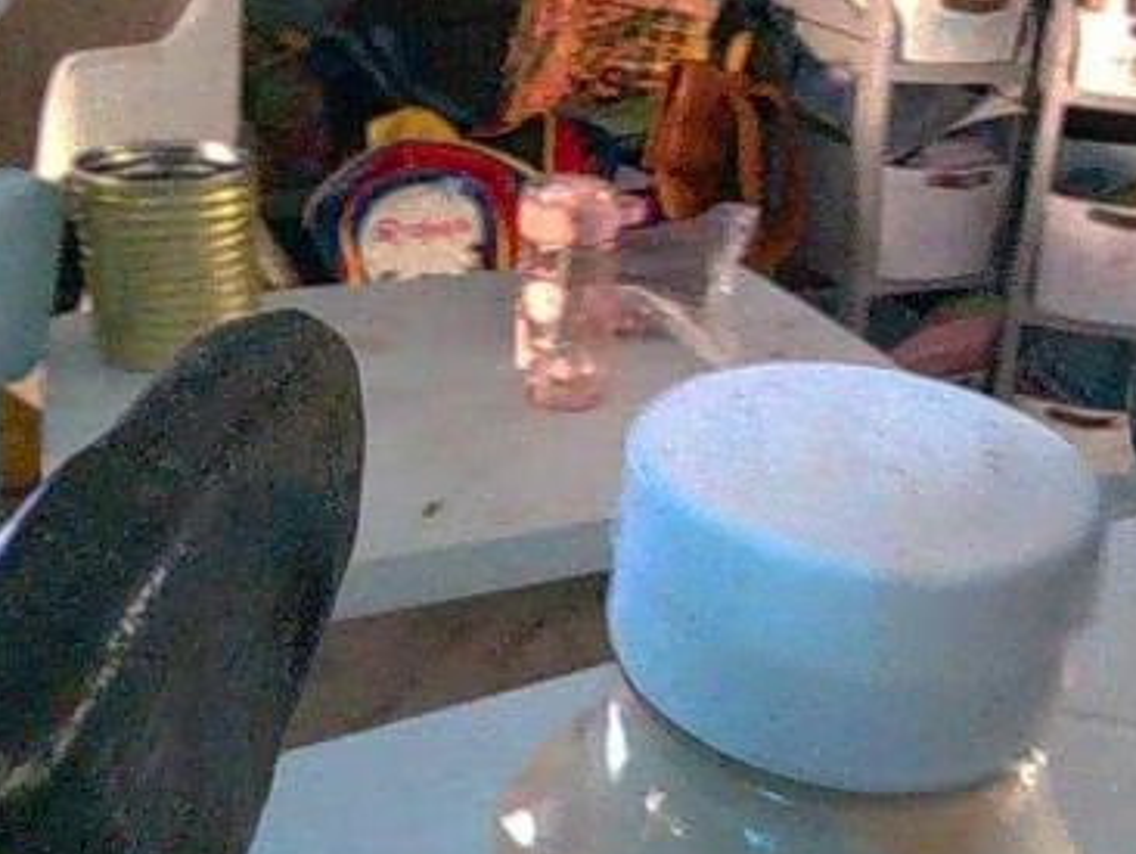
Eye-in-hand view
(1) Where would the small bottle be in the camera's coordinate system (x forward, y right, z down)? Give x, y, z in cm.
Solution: (97.1, -7.6, -9.1)
